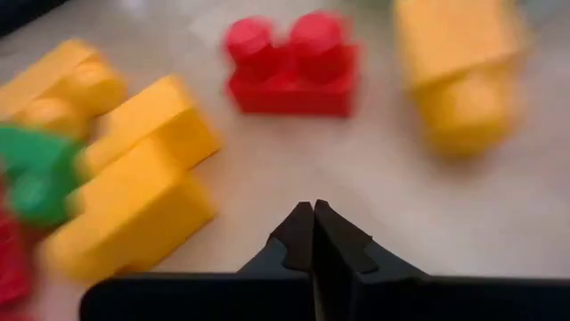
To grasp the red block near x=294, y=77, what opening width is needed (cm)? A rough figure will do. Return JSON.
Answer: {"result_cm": 4}
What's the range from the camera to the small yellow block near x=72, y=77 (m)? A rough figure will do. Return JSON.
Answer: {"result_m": 0.17}
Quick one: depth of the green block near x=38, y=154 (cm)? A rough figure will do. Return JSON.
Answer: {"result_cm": 14}
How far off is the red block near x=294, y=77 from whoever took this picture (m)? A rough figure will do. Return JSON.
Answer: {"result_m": 0.13}
